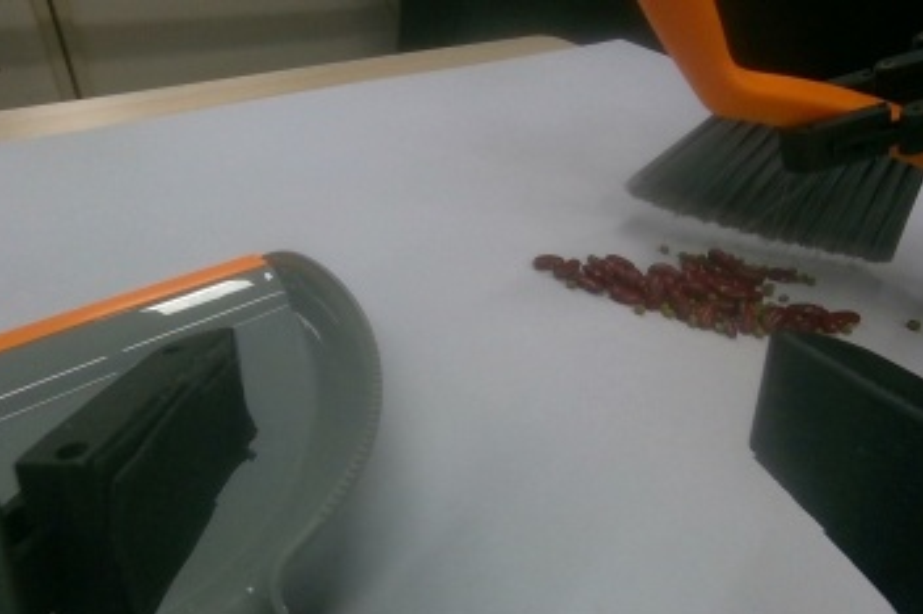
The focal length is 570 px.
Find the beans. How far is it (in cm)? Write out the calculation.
Pixel: (701, 279)
Edges: (588, 258), (855, 327)
Span in the image = √((855 - 588)² + (327 - 258)²) = 276 px
Actual span ≈ 12.9 cm
Distance from the camera = focal length × actual span / span in the image = 570 × 12.9 / 276 = 26.6 cm
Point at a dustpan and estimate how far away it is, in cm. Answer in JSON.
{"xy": [281, 326], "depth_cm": 22.3}
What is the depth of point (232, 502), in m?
0.17
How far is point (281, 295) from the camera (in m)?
0.23
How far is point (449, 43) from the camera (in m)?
1.43
